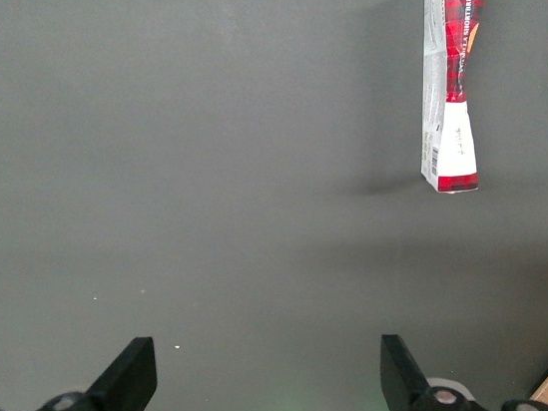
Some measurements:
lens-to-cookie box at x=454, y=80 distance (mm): 353
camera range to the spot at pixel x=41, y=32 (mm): 504
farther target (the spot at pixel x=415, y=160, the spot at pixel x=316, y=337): spot at pixel x=316, y=337
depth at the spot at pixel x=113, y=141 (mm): 533
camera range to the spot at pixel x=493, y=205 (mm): 483
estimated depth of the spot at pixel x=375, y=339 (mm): 566
